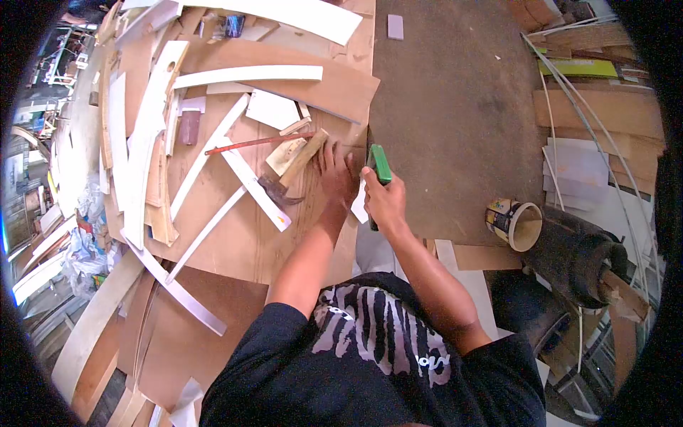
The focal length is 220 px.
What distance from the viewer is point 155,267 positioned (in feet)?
1.969

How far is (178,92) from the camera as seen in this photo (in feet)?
1.566

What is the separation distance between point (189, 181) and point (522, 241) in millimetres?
1718

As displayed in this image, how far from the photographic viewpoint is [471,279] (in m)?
1.246

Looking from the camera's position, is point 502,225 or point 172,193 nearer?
point 172,193

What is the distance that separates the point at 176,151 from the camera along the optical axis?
0.539m

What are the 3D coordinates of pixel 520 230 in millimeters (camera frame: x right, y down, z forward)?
(1121, 151, 1002)

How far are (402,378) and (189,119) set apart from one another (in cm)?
75.1

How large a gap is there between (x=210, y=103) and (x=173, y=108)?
136 millimetres

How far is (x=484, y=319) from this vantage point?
41.42 inches

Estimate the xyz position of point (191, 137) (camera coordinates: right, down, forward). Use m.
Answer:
(-0.437, -0.200, 0.514)

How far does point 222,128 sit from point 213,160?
93mm

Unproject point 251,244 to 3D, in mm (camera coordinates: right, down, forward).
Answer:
(-255, 113, 596)

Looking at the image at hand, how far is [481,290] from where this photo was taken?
1160 millimetres

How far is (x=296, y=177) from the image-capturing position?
552 millimetres

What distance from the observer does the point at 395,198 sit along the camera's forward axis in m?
0.373

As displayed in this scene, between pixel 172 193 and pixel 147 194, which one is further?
pixel 172 193

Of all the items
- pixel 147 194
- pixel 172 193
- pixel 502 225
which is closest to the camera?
pixel 147 194

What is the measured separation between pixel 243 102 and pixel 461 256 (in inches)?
58.83

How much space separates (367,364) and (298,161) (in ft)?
1.515

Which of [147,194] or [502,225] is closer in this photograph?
[147,194]

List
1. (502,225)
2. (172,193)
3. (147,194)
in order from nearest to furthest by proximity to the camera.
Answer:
(147,194) < (172,193) < (502,225)

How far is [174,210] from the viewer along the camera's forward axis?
570 millimetres
